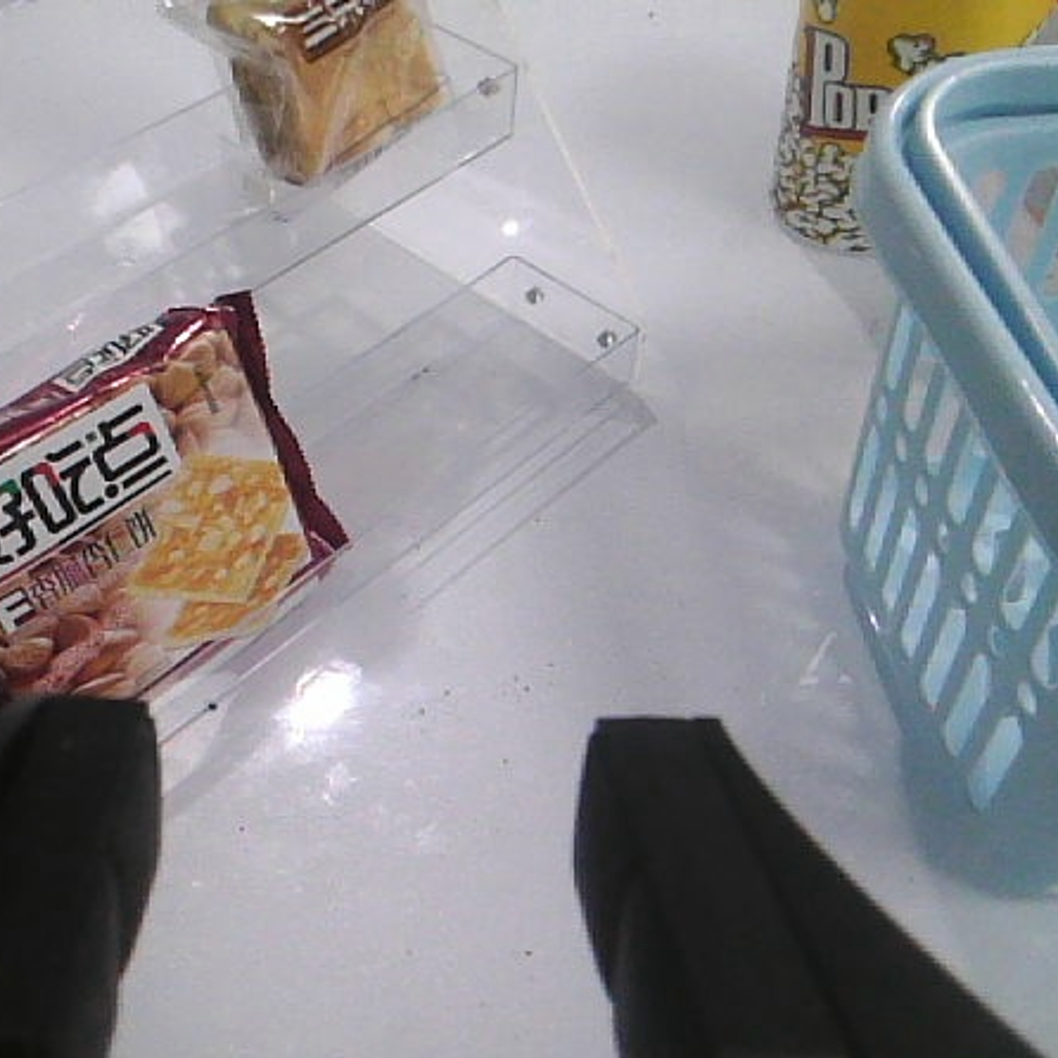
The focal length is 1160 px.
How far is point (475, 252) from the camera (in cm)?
61.0
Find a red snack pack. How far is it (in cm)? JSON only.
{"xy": [122, 523], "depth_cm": 38.4}
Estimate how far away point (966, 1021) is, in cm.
7.4
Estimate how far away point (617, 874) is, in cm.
9.9
